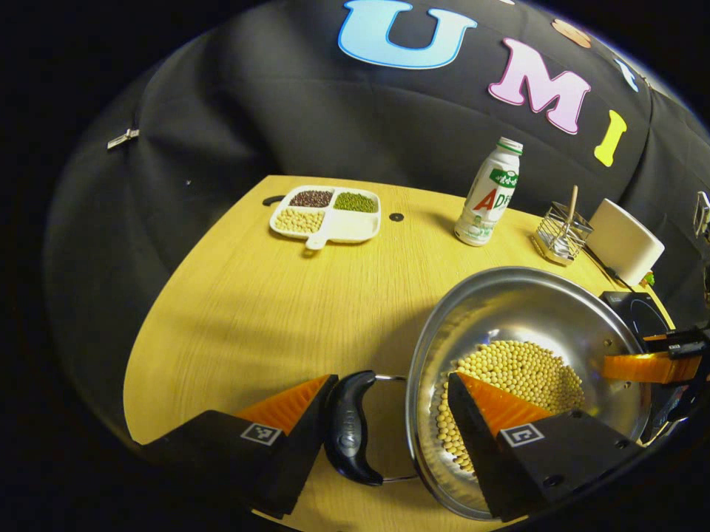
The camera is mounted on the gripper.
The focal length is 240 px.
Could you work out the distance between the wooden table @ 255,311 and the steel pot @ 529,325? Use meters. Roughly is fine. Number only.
0.29

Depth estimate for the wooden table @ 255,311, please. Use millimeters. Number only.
218

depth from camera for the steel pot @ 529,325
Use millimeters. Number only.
204

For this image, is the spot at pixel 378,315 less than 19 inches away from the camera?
Yes

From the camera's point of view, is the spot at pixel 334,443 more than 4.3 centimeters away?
Yes

